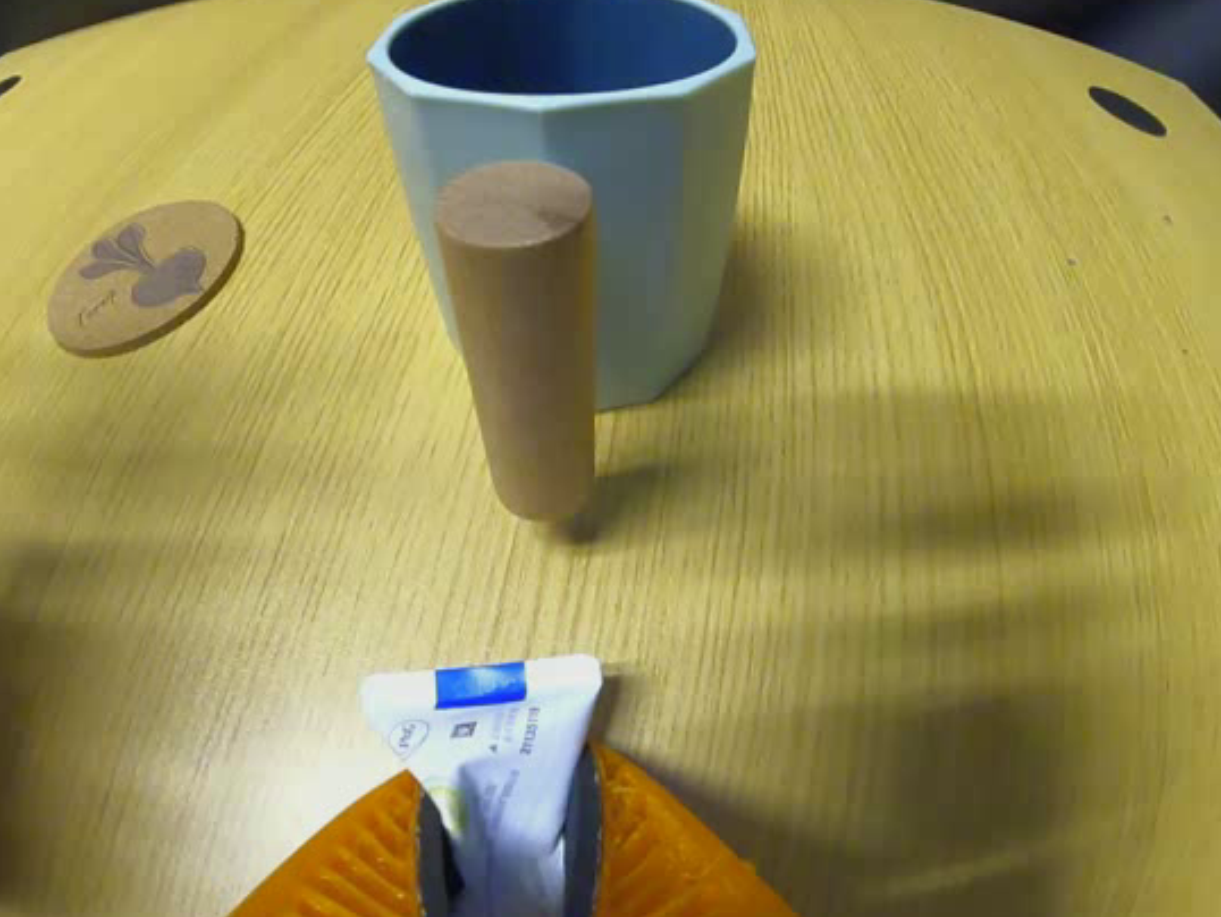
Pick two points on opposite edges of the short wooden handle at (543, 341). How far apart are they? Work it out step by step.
True size: about 2.1 cm
Opposite edges: (459, 341), (593, 341)
Size in the image = 593 - 459 = 134 px
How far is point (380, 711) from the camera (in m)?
0.140
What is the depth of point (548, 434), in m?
0.130
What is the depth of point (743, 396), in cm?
19.1
